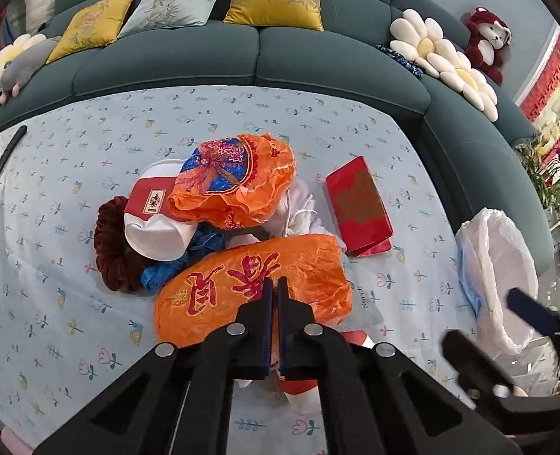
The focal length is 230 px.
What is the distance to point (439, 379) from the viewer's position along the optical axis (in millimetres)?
167

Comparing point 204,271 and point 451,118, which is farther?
point 451,118

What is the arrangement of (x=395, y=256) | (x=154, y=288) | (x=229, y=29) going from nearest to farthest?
(x=154, y=288) < (x=395, y=256) < (x=229, y=29)

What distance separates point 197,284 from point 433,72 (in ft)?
4.489

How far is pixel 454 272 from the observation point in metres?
0.234

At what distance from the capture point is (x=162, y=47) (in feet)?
1.698

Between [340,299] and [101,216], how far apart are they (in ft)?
0.692

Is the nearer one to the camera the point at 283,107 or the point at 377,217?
the point at 377,217

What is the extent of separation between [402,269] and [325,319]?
150mm

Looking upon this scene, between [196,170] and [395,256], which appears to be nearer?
[196,170]

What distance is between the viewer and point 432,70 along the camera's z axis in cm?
79.9

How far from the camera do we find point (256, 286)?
13.1 centimetres

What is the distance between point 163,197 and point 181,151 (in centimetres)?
10.0

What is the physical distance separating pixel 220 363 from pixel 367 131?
37.0 centimetres

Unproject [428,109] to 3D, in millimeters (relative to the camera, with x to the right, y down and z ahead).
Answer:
(599, -468, 702)

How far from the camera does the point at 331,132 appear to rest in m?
0.310

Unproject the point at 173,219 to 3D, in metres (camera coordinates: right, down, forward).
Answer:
(-0.073, -0.005, 0.149)

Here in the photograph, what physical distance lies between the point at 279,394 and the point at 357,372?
0.435ft

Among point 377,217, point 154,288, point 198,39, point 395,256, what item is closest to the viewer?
point 154,288

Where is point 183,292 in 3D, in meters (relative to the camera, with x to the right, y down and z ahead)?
(-0.062, 0.043, 0.137)

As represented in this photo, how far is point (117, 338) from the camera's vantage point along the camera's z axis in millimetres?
144

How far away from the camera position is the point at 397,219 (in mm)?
255

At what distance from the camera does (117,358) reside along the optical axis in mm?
135
